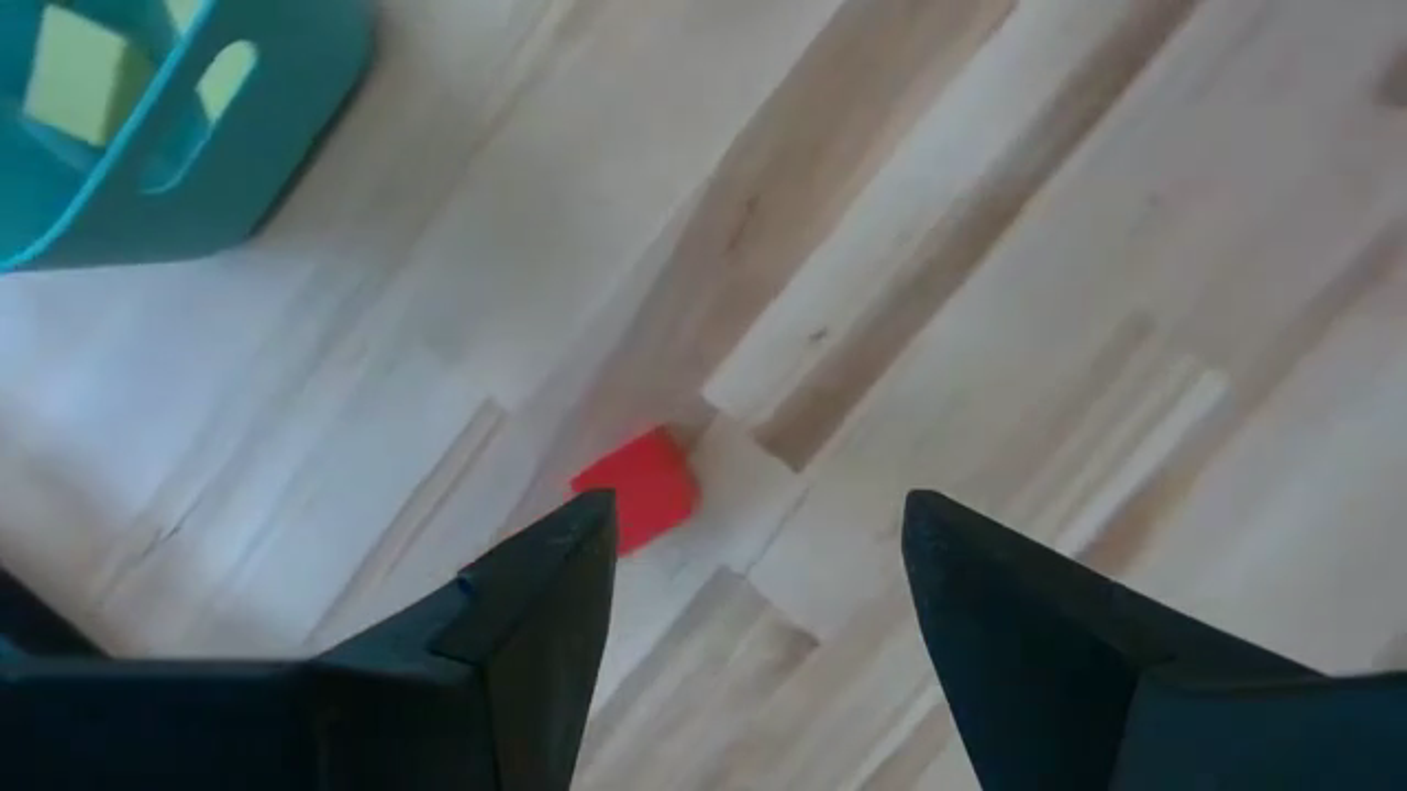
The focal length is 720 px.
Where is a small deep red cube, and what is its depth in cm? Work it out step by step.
Pixel: (643, 469)
Opposite edges: (617, 451), (665, 530)
Span in pixels = sqrt((665 - 617)**2 + (530 - 451)**2) = 92 px
True span ~ 2.8 cm
Depth = focal length * true span / span in pixels = 720 * 2.8 / 92 = 21.9 cm
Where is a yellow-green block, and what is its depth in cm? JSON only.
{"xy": [91, 78], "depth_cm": 23.0}
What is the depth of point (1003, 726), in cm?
7.9
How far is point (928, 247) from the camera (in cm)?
22.9
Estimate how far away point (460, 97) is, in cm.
23.6
